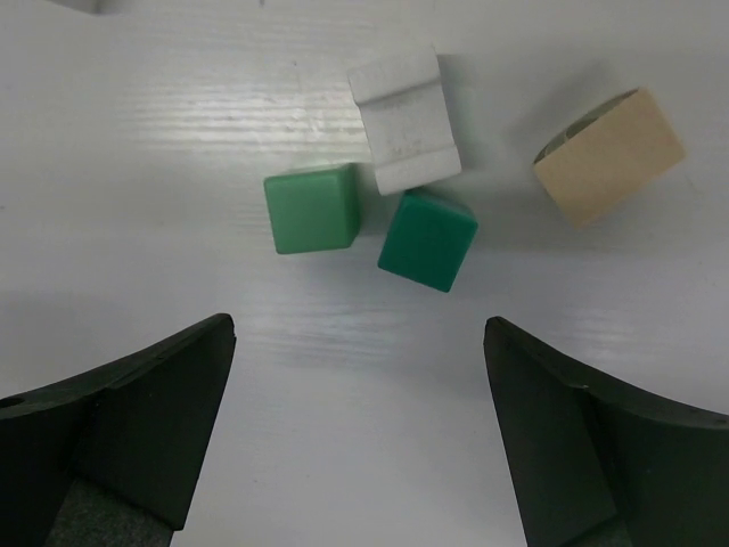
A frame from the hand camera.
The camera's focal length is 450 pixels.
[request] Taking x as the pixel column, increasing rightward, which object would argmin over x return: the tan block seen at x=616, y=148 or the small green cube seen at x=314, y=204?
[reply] the small green cube
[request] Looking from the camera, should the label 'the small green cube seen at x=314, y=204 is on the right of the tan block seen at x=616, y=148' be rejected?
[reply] yes
